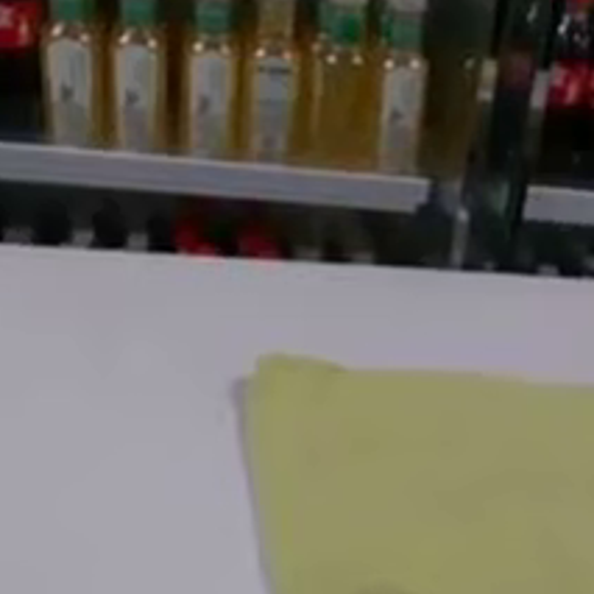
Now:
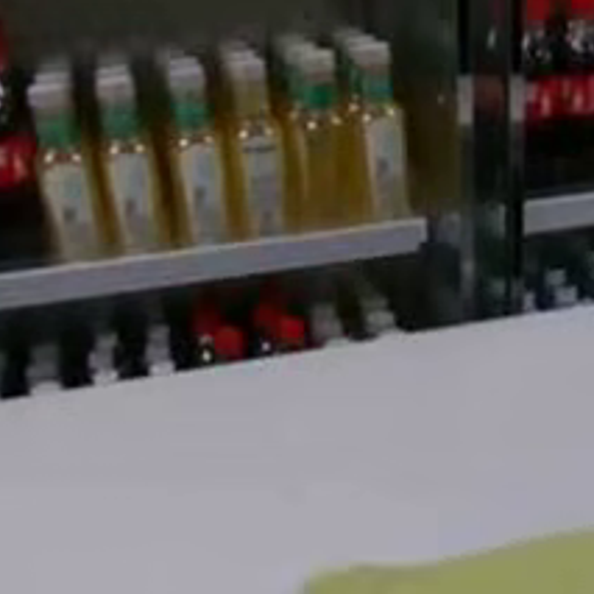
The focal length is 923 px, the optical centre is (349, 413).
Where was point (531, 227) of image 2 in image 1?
[531, 213]
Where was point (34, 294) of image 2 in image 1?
[16, 169]
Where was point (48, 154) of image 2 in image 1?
[57, 27]
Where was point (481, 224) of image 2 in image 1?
[482, 199]
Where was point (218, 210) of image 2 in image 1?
[221, 124]
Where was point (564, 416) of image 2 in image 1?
[512, 371]
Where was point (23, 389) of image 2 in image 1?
out of view
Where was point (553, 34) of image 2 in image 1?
out of view
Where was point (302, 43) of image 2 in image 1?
out of view
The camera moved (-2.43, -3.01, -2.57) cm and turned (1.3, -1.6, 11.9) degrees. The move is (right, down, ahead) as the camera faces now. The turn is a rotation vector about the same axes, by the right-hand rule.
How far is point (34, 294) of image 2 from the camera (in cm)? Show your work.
Match in image 1: (16, 169)
Lens distortion: small
With the camera's turn undone = (16, 169) rotated by (-1.3, 1.6, -11.9) degrees = (6, 263)
Shift in y = 263 - 294 = -31 px
Pixels from centre = 263 - 413 = -150 px
Depth = (focal length * move down - pixels from centre * move ahead) / shift = (923 * (-3.01) - (-150) * (-2.57)) / (-31) = (-2778.23 - 385.5) / (-31) = -3163.73 / (-31) = 102.1 cm
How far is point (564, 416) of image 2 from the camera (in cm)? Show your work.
Match in image 1: (512, 371)
Lens distortion: small
With the camera's turn undone = (512, 371) rotated by (-1.3, 1.6, -11.9) degrees = (528, 356)
Shift in y = 356 - 416 = -60 px
Pixels from centre = 356 - 413 = -57 px
Depth = (focal length * move down - pixels from centre * move ahead) / shift = (923 * (-3.01) - (-57) * (-2.57)) / (-60) = (-2778.23 - 146.49) / (-60) = -2924.72 / (-60) = 48.7 cm
